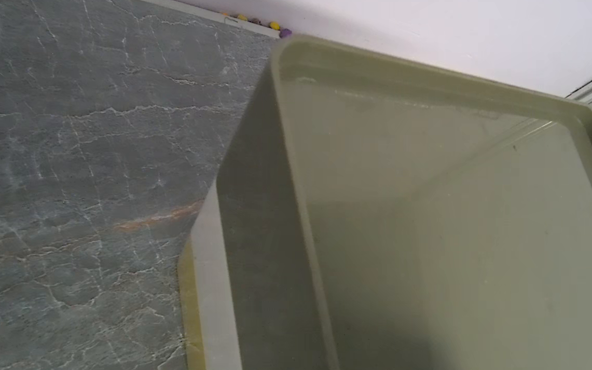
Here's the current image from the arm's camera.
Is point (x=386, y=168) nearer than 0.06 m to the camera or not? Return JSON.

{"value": false}

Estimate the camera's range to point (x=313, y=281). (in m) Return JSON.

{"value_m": 0.077}

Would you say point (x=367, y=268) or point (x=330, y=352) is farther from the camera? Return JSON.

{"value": "point (x=367, y=268)"}

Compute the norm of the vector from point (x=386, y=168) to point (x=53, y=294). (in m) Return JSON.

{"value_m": 0.231}

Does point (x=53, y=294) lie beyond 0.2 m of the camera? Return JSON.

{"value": true}

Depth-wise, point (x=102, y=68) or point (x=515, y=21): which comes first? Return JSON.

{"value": "point (x=102, y=68)"}

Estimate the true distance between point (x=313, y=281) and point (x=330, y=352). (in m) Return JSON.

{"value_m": 0.014}

